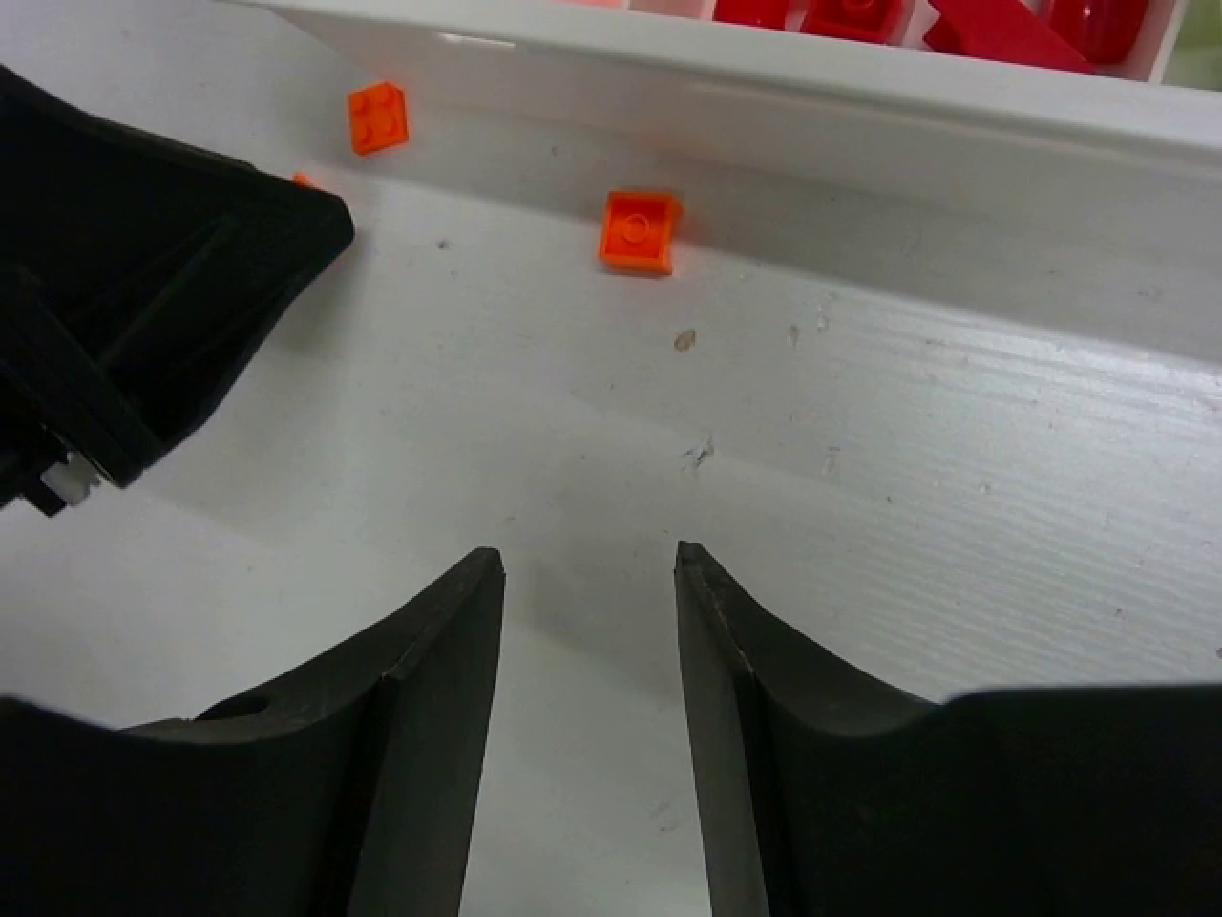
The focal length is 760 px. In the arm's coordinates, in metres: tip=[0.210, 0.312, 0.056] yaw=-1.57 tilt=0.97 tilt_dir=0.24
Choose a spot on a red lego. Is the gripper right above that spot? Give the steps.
Red lego: at (995, 29)
Spot straight below the gripper: (638, 551)
Gap right in the image ≈ 0.077 m
Gap up in the image ≈ 0.095 m
Image right, in the arm's axes = (cos(yaw), sin(yaw)) = (cos(-1.57), sin(-1.57)) = (0.001, -1.000)
Image up, in the arm's axes = (-sin(yaw), cos(yaw)) = (1.000, 0.001)
Move = gap right × image right + gap up × image up = 0.077 × (0.001, -1.000) + 0.095 × (1.000, 0.001) = (0.095, -0.077) m
Target = tip + move = (0.210, 0.312) + (0.095, -0.077) = (0.305, 0.235) m
Distance to move = √(0.095² + (-0.077)²) = 0.122 m
Lined up (within 0.02 m)? 0.122 ≥ 0.02, so no
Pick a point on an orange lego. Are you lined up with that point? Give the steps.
Orange lego: at (638, 218)
Spot straight below the gripper: (638, 551)
Gap right in the image ≈ 0.005 m
Gap up in the image ≈ 0.076 m
Image right, in the arm's axes = (cos(yaw), sin(yaw)) = (cos(-1.57), sin(-1.57)) = (0.001, -1.000)
Image up, in the arm's axes = (-sin(yaw), cos(yaw)) = (1.000, 0.001)
Move = gap right × image right + gap up × image up = 0.005 × (0.001, -1.000) + 0.076 × (1.000, 0.001) = (0.076, -0.005) m
Target = tip + move = (0.210, 0.312) + (0.076, -0.005) = (0.286, 0.307) m
Distance to move = √(0.076² + (-0.005)²) = 0.076 m
Lined up (within 0.02 m)? 0.076 ≥ 0.02, so no
